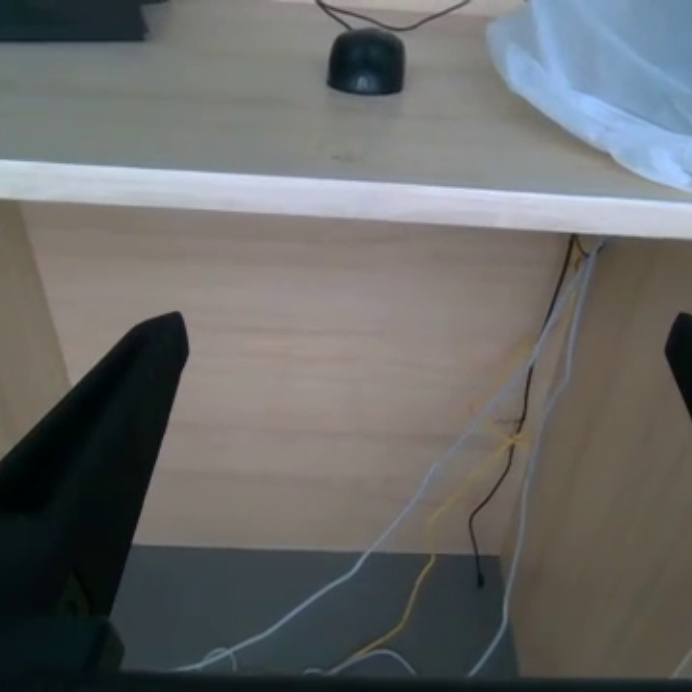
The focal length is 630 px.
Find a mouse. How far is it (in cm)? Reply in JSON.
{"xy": [368, 49], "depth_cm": 40.0}
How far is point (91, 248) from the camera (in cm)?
82.7
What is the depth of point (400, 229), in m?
0.82
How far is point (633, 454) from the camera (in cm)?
71.2
